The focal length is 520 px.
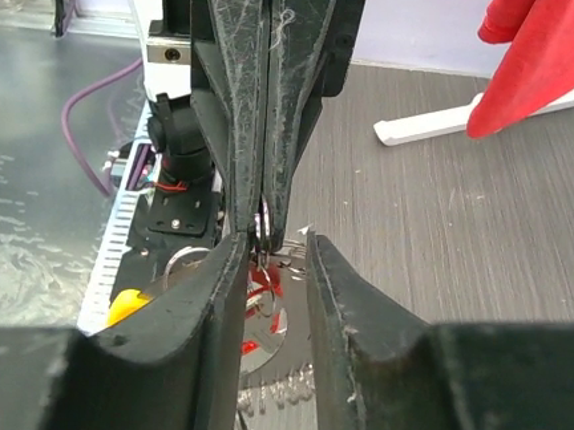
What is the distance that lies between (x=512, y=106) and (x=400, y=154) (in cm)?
20.2

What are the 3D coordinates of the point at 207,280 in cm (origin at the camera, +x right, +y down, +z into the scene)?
(-1.6, 1.3, 10.5)

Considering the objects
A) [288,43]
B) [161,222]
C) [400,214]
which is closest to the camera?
[288,43]

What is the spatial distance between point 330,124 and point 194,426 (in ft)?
2.310

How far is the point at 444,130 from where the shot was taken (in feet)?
2.444

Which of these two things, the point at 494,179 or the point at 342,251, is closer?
the point at 342,251

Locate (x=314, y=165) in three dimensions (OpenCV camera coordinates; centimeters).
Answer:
(3.7, -6.8, 70.6)

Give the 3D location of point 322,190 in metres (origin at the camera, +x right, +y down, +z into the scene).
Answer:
(0.046, -0.033, 0.683)

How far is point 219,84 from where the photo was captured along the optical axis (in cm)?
17.1

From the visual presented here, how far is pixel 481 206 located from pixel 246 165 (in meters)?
0.603

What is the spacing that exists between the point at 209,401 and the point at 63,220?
0.609m

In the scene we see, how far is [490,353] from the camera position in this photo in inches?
1.36

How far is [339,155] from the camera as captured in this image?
0.717m

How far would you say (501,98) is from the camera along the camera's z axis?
1.727 ft

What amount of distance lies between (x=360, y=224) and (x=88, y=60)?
0.485 metres

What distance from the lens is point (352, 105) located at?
774 millimetres

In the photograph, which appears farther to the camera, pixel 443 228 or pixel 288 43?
pixel 443 228

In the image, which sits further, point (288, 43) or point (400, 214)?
point (400, 214)

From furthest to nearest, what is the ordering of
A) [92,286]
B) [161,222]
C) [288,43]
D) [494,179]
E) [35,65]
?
[35,65] → [494,179] → [161,222] → [92,286] → [288,43]

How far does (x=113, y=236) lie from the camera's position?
0.619 m

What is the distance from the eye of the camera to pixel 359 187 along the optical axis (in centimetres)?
69.0

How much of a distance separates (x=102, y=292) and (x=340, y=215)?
29.6cm

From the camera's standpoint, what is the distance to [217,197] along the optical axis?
0.660 m
